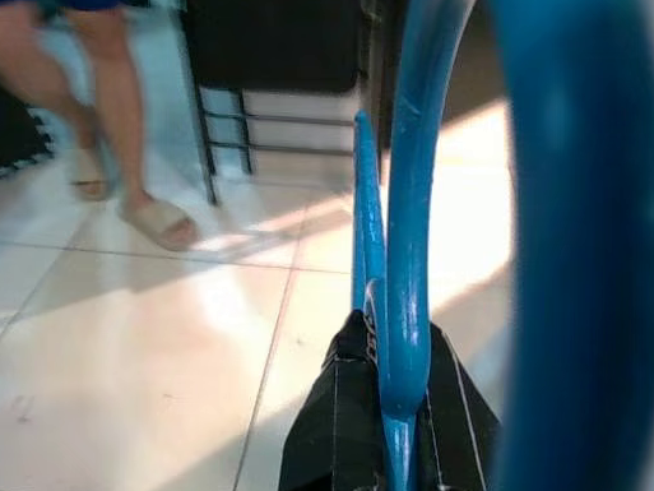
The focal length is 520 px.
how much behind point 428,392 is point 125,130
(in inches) 45 in
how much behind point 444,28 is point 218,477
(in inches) 30 in
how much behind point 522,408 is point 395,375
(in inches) 1 in
